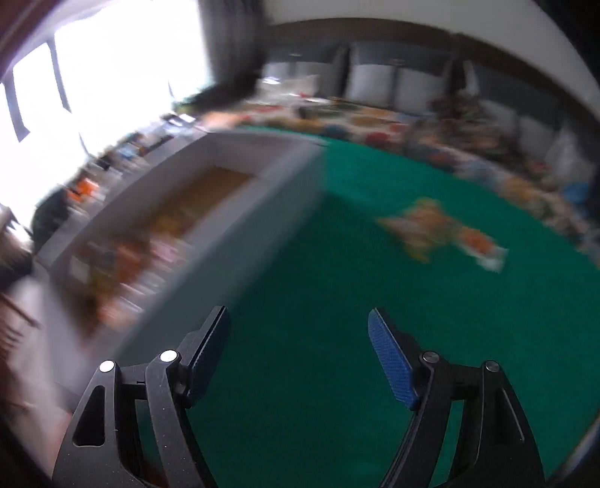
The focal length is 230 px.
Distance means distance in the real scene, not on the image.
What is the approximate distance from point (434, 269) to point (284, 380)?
23.8cm

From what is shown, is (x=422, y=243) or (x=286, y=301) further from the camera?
(x=422, y=243)

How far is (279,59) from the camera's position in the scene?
1.109 m

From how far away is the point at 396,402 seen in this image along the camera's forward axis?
178 millimetres

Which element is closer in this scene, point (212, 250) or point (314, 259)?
point (212, 250)

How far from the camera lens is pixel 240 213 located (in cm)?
25.5

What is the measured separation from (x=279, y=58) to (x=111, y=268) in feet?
4.931

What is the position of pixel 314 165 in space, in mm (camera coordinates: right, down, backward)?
(29, -134, -353)

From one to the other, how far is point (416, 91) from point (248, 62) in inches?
48.90

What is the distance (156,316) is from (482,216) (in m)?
0.535

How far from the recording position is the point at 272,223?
31.9 centimetres

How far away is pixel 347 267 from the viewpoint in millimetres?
296

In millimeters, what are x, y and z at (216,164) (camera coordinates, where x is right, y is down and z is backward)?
(-197, -207, -519)

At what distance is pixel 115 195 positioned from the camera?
34.6cm

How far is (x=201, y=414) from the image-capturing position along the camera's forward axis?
0.603 feet

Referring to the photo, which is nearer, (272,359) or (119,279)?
(272,359)

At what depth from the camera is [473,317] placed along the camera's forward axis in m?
0.222
